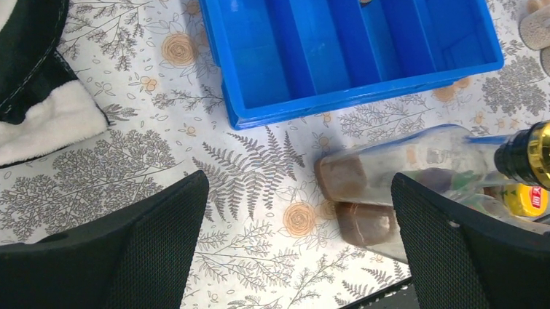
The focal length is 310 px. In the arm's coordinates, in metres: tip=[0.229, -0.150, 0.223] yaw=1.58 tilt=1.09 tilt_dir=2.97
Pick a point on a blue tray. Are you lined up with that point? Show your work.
Blue tray: pixel (315, 54)
Going straight down, the gripper lands at: (242, 188)
Gap right in the image ≈ 0.085 m
Gap up in the image ≈ 0.169 m
Image right, in the arm's axes = (cos(yaw), sin(yaw)) = (cos(1.58), sin(1.58)) = (-0.009, 1.000)
Image up, in the arm's axes = (-sin(yaw), cos(yaw)) = (-1.000, -0.009)
Move = gap right × image right + gap up × image up = 0.085 × (-0.009, 1.000) + 0.169 × (-1.000, -0.009) = (-0.170, 0.083) m
New position = tip + move = (0.229, -0.150) + (-0.170, 0.083) = (0.059, -0.067) m
Length of the move = √((-0.170)² + 0.083²) = 0.189 m
Lined up (within 0.02 m)? 0.189 ≥ 0.02, so no
